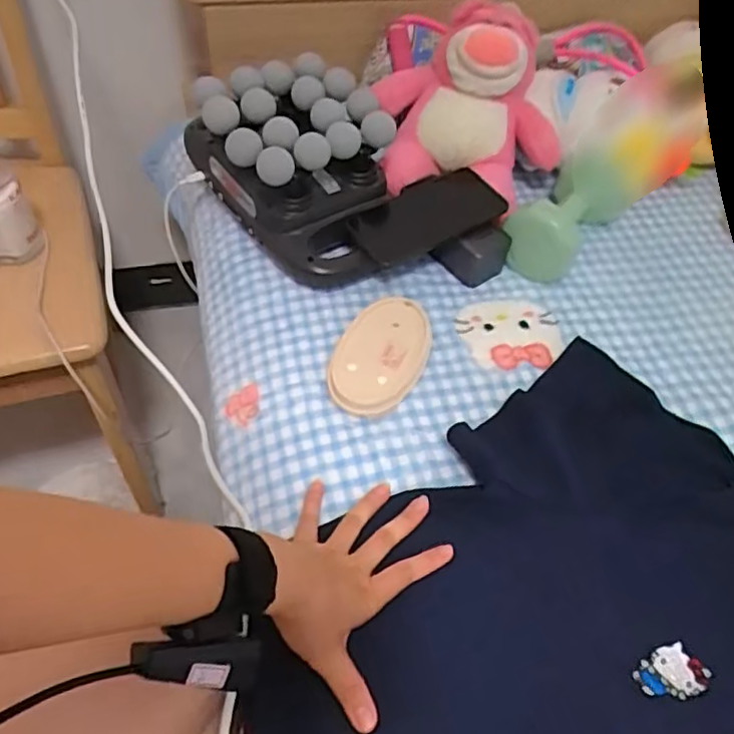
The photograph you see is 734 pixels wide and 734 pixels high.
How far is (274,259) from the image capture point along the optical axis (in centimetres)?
66.7

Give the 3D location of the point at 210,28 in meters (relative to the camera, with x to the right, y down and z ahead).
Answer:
(-0.184, -0.396, 0.758)

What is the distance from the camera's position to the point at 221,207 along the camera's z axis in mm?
712

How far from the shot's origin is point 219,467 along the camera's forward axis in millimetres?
577

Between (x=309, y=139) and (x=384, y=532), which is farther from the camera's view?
(x=309, y=139)

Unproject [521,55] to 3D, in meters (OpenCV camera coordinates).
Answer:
(0.165, -0.331, 0.690)

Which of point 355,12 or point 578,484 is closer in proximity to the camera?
point 578,484

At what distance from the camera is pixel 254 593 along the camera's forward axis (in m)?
0.367

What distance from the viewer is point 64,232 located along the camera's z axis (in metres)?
0.962

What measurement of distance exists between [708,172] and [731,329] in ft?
0.813

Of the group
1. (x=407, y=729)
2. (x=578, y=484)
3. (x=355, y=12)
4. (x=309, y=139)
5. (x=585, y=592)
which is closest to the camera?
(x=407, y=729)

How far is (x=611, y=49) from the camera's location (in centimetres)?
84.3

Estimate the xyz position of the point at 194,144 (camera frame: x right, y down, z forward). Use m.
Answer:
(-0.194, -0.249, 0.728)

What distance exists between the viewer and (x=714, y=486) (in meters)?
0.522

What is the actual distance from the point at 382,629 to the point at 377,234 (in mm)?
399

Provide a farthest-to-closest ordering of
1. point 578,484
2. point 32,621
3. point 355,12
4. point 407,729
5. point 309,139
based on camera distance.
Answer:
1. point 355,12
2. point 309,139
3. point 578,484
4. point 407,729
5. point 32,621

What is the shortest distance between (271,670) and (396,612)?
0.097 meters

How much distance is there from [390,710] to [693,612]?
237mm

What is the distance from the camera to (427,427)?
0.572 metres

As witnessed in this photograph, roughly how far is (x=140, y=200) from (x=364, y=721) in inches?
35.26

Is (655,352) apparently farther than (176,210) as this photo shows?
No

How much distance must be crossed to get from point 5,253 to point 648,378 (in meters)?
0.705

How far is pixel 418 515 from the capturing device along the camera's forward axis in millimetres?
516
